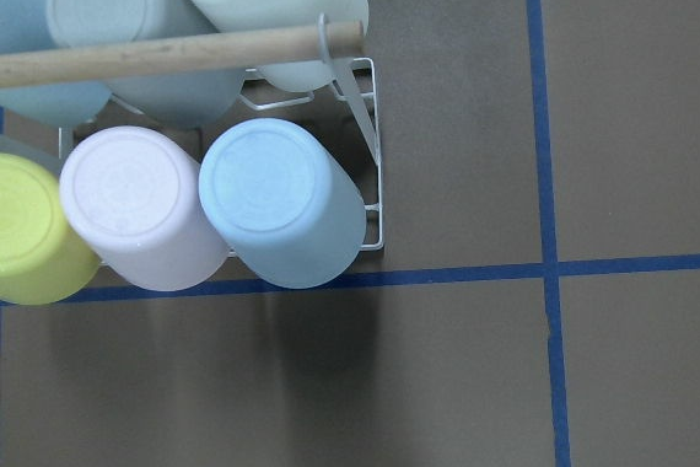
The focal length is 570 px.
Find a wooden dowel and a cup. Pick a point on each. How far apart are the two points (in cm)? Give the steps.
Wooden dowel: pixel (287, 44), depth ~ 22.5 cm
Cup: pixel (129, 194), depth ~ 24.5 cm
Offset across the image ~ 9.2 cm
Depth offset = 24.5 - 22.5 = 2.0 cm
Total distance = sqrt(offset across the image**2 + depth offset**2) = sqrt(9.2**2 + 2.0**2) = 9.4 cm
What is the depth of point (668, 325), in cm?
37.6
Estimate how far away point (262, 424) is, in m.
0.39
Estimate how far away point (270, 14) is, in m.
0.26
